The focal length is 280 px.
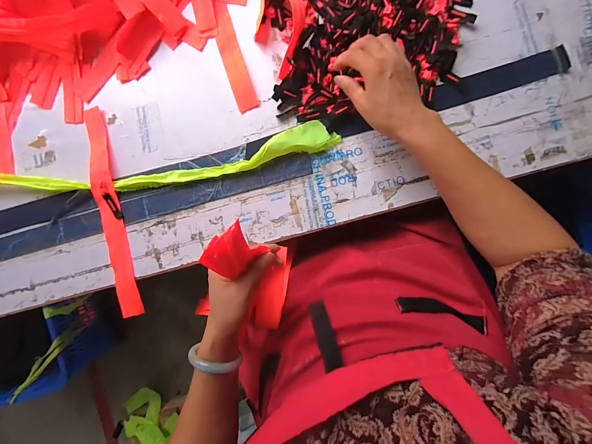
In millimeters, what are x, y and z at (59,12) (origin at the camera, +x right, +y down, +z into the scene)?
(-349, -308, 417)

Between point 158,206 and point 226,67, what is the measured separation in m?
0.25

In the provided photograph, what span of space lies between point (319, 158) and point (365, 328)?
25.9 centimetres

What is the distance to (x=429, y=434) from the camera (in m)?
0.22

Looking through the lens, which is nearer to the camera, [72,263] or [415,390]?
[415,390]

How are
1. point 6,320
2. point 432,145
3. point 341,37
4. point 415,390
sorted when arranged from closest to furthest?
point 415,390 → point 432,145 → point 341,37 → point 6,320

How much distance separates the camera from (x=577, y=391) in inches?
7.29

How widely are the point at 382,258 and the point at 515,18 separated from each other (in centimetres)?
41.4

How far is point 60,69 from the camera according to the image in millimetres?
462

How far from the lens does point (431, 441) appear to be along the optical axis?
21.5cm

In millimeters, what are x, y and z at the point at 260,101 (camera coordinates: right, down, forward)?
(-57, -194, 455)

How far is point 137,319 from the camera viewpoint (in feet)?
3.87

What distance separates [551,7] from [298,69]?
385 millimetres

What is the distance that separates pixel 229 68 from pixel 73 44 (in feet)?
0.80

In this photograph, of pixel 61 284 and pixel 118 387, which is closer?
pixel 61 284

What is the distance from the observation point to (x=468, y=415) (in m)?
0.21

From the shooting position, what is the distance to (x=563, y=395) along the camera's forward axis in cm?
19.1

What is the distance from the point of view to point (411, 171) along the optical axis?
43.5 cm

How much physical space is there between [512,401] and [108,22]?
67.3 cm

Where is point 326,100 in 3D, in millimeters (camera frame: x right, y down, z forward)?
(47, -189, 440)

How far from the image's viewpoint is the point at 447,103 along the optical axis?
43.3 centimetres

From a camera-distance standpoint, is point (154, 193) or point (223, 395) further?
point (154, 193)

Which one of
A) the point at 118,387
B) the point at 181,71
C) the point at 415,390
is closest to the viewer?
the point at 415,390
